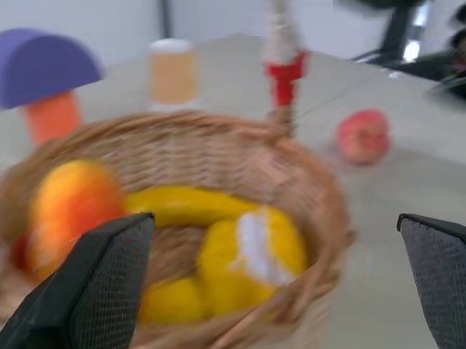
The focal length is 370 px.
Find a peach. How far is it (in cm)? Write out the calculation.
Pixel: (363, 137)
Endpoints: (362, 110), (362, 165)
Apparent span = 165 − 110 = 55 px
Physical span ≈ 6.1 cm
Depth = focal length × physical span ÷ apparent span = 370 × 6.1 ÷ 55 = 41.0 cm
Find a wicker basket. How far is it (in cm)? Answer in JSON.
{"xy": [290, 174], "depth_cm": 25.4}
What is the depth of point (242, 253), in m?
0.228
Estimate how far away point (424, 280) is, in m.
0.091
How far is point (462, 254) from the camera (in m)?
0.074
